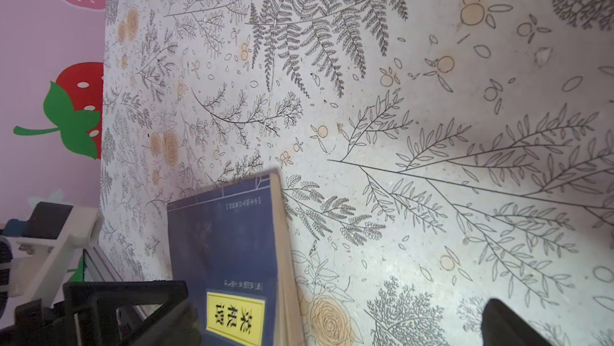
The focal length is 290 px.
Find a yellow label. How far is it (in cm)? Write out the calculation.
Pixel: (236, 312)
Opposite edges: (231, 339), (237, 295)
Span in the image = sqrt((237 - 231)**2 + (339 - 295)**2) = 44 px
True span ~ 3.6 cm
Distance = focal length * true span / span in the image = 290 * 3.6 / 44 = 23.7 cm
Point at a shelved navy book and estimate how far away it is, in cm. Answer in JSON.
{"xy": [230, 253], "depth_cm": 25.3}
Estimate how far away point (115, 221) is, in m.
0.458
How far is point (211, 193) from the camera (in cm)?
27.9
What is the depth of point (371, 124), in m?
0.178
